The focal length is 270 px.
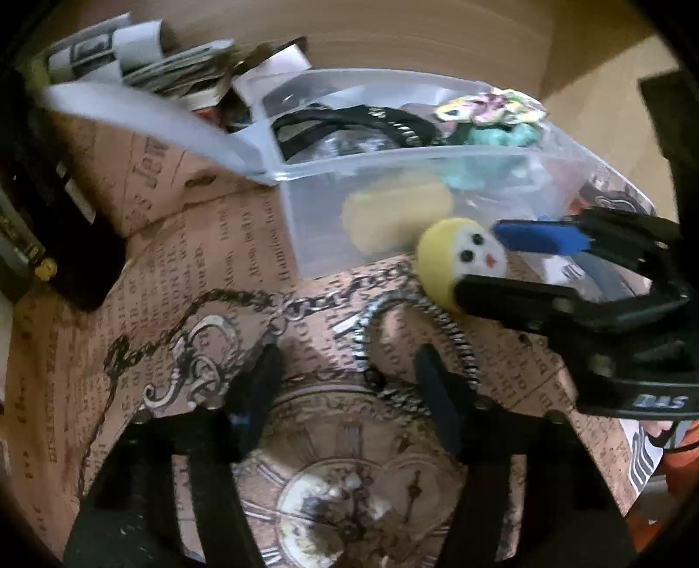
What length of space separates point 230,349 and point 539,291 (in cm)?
13.5

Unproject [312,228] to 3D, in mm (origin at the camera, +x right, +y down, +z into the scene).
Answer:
(-16, -23, 110)

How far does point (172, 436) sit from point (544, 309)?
4.93 inches

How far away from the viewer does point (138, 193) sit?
5.42 inches

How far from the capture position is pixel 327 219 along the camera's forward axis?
0.108 m

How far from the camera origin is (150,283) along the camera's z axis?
5.48 inches

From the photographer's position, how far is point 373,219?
4.68 inches

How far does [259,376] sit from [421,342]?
76 mm

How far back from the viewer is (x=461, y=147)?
0.097 meters

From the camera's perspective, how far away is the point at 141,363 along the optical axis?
0.108 metres

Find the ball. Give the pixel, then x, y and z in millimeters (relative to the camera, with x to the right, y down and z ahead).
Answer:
(459, 262), at (48, -9, 111)

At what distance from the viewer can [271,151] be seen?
85 mm

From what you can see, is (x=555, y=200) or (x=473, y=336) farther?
(x=555, y=200)

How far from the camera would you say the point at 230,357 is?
11.7 centimetres

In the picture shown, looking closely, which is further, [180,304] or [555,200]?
[555,200]

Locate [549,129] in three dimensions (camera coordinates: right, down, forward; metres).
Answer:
(0.361, -0.277, 0.325)

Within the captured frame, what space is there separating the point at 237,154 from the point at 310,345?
0.501 ft
